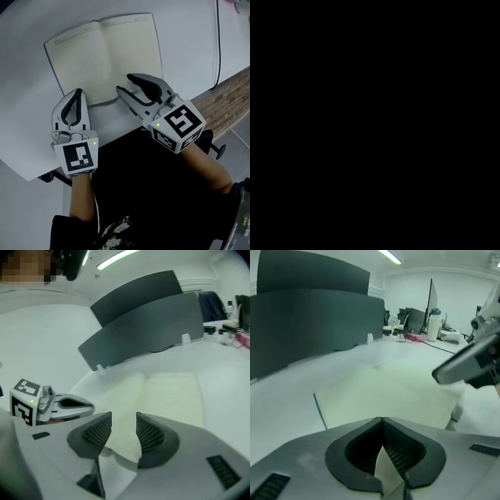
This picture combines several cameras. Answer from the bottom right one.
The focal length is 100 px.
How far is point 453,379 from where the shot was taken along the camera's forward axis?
0.379 ft

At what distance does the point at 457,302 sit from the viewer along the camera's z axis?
216.6 cm

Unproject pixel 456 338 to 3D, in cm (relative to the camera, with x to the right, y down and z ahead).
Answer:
(65.7, -29.7, 63.4)

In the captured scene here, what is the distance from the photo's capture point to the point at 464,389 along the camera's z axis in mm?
204

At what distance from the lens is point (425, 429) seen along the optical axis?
77 mm

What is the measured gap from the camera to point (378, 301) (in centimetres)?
45.7

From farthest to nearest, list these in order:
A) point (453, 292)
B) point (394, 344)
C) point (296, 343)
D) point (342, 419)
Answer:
1. point (453, 292)
2. point (394, 344)
3. point (296, 343)
4. point (342, 419)

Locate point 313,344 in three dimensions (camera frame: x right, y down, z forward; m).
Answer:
(-0.228, -0.109, 0.324)

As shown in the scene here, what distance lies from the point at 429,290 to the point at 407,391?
4.201 m

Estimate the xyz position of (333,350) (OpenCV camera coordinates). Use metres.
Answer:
(-0.196, -0.114, 0.440)

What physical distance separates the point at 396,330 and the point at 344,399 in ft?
2.143

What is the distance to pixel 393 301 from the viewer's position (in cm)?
340.3

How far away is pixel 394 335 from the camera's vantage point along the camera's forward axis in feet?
2.094

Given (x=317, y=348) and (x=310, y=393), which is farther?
(x=317, y=348)

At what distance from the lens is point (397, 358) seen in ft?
1.204

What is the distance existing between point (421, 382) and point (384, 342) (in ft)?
1.355

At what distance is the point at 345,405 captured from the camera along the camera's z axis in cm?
16.9

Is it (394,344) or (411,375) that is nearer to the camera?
(411,375)

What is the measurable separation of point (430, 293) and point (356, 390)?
2.601 ft

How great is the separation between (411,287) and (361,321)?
4051 mm

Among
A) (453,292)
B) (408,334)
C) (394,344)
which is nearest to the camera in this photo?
(394,344)

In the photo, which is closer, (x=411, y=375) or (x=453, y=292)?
(x=411, y=375)
